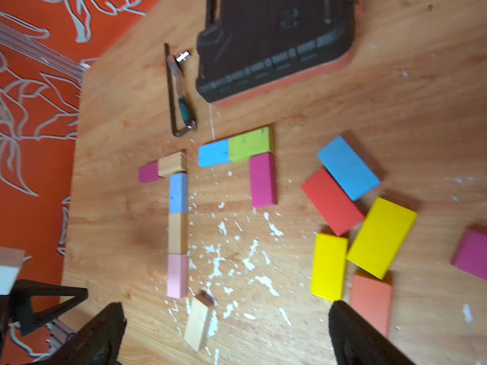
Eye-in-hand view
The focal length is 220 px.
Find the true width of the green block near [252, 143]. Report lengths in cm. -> 3.2 centimeters
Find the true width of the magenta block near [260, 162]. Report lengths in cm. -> 3.1 centimeters
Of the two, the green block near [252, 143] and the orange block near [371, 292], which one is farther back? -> the green block
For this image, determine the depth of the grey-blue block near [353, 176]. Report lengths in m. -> 0.211 meters
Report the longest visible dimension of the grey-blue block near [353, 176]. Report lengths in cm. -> 5.8 centimeters
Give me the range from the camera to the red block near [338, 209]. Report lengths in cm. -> 21.3 centimeters
